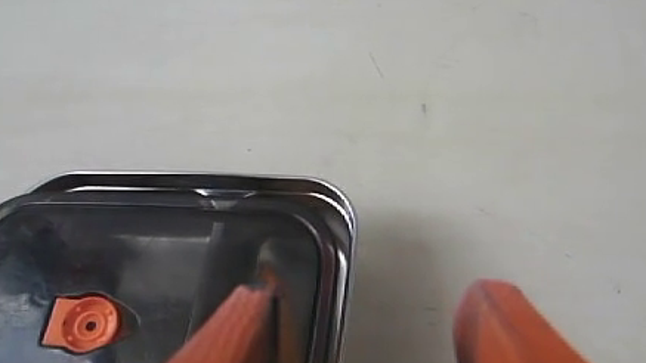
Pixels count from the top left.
The sideways correction needed to align the end effector with the lid is 6.5 in to the left.
The along-axis distance from the fingertips to the lid works out to 10.2 in.
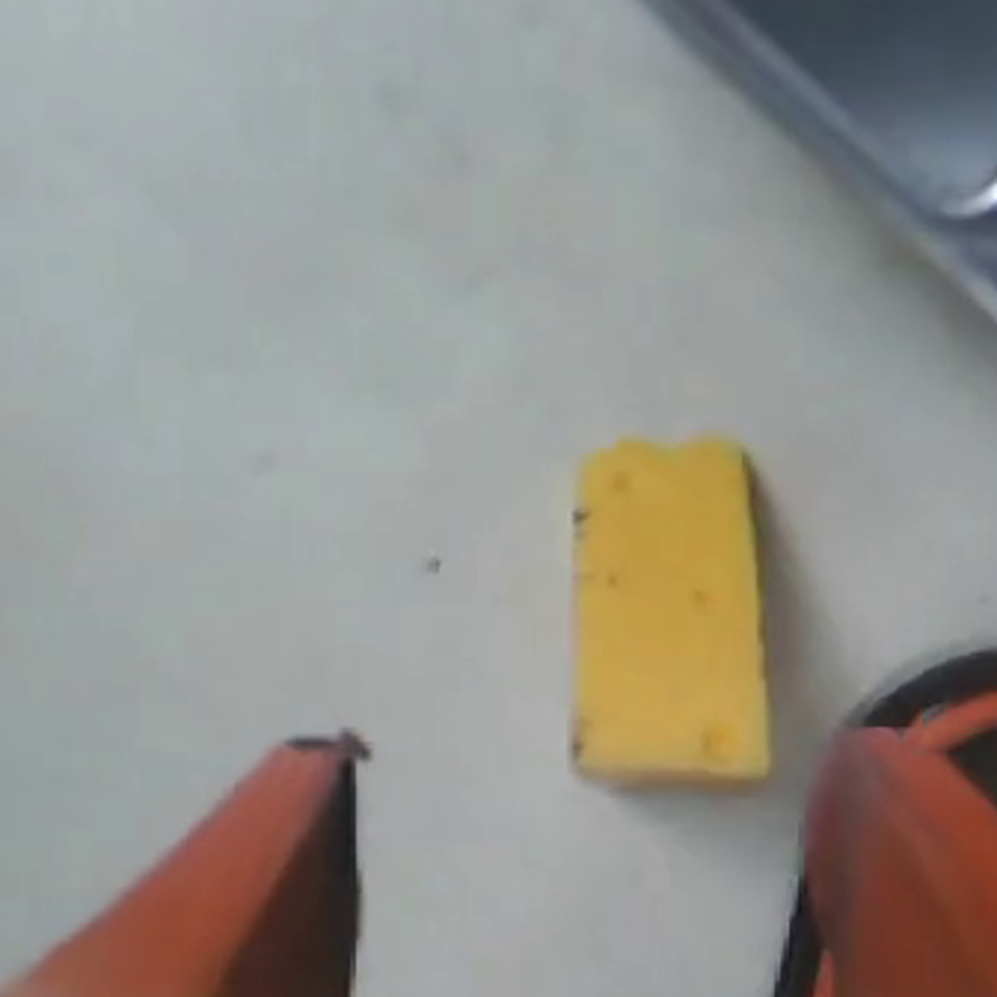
The sideways correction needed to align the end effector with the small yellow-orange toy cheese wedge is 0.5 in to the right.
The along-axis distance from the fingertips to the small yellow-orange toy cheese wedge works out to 4.9 in.
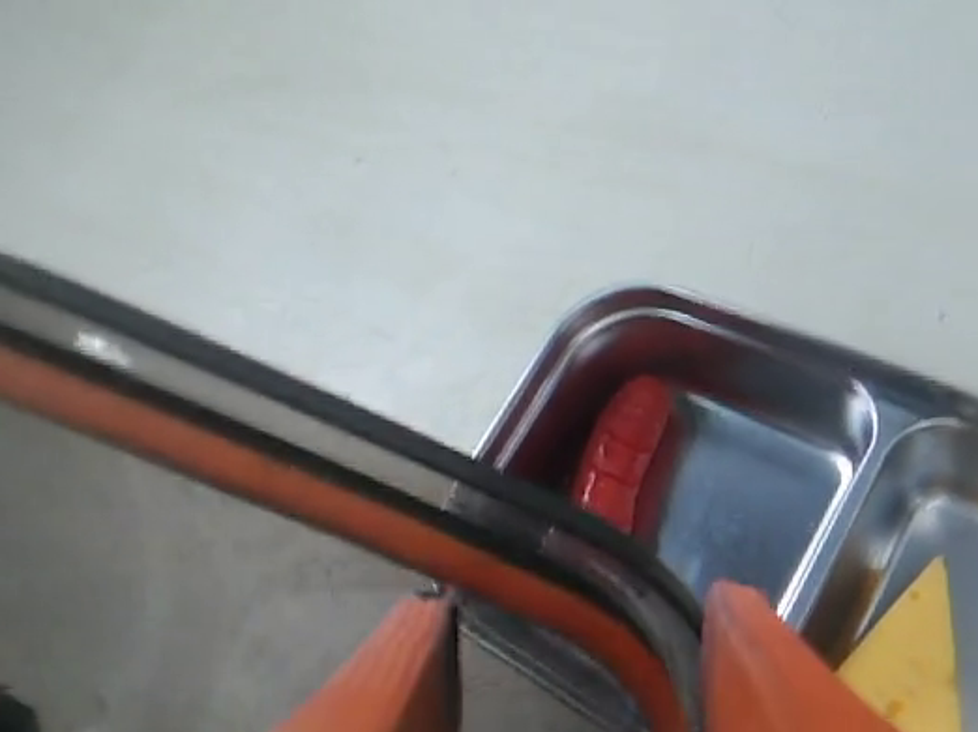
The sideways correction needed to align the end effector with the cheese is 4.1 in to the right.
The along-axis distance from the fingertips to the cheese works out to 5.9 in.
